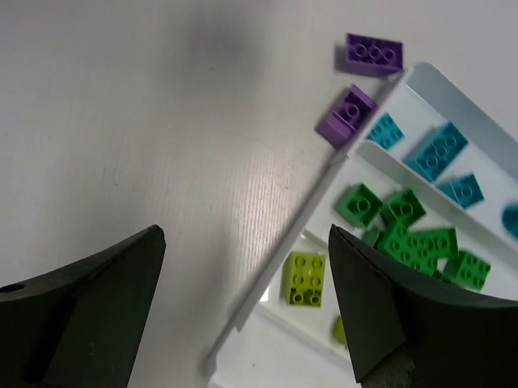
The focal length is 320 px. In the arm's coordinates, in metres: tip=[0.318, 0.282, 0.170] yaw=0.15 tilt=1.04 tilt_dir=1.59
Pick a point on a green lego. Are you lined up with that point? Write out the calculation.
Green lego: pixel (304, 267)
Spot straight below the gripper: (218, 237)
Offset right in the image: about 0.076 m
Offset up in the image: about -0.026 m
Image right, in the arm's axes = (cos(yaw), sin(yaw)) = (cos(0.15), sin(0.15)) = (0.989, 0.149)
Image up, in the arm's axes = (-sin(yaw), cos(yaw)) = (-0.149, 0.989)
Move = offset right * image right + offset up * image up = 0.076 * (0.989, 0.149) + (-0.026) * (-0.149, 0.989) = (0.079, -0.014) m
Target = tip + move = (0.318, 0.282) + (0.079, -0.014) = (0.397, 0.268) m
Length of the move = sqrt(0.079^2 + (-0.014)^2) = 0.080 m
Lined up (within 0.02 m)? 0.080 >= 0.02, so no
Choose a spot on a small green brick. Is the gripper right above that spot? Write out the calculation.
Small green brick: pixel (466, 268)
Spot straight below the gripper: (218, 237)
Offset right in the image: about 0.245 m
Offset up in the image: about -0.029 m
Image right, in the arm's axes = (cos(yaw), sin(yaw)) = (cos(0.15), sin(0.15)) = (0.989, 0.149)
Image up, in the arm's axes = (-sin(yaw), cos(yaw)) = (-0.149, 0.989)
Move = offset right * image right + offset up * image up = 0.245 * (0.989, 0.149) + (-0.029) * (-0.149, 0.989) = (0.247, 0.008) m
Target = tip + move = (0.318, 0.282) + (0.247, 0.008) = (0.565, 0.290) m
Length of the move = sqrt(0.247^2 + 0.008^2) = 0.247 m
Lined up (within 0.02 m)? 0.247 >= 0.02, so no
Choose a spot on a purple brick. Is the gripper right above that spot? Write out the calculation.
Purple brick: pixel (373, 56)
Spot straight below the gripper: (218, 237)
Offset right in the image: about 0.150 m
Offset up in the image: about 0.186 m
Image right, in the arm's axes = (cos(yaw), sin(yaw)) = (cos(0.15), sin(0.15)) = (0.989, 0.149)
Image up, in the arm's axes = (-sin(yaw), cos(yaw)) = (-0.149, 0.989)
Move = offset right * image right + offset up * image up = 0.150 * (0.989, 0.149) + 0.186 * (-0.149, 0.989) = (0.121, 0.206) m
Target = tip + move = (0.318, 0.282) + (0.121, 0.206) = (0.439, 0.488) m
Length of the move = sqrt(0.121^2 + 0.206^2) = 0.239 m
Lined up (within 0.02 m)? 0.239 >= 0.02, so no
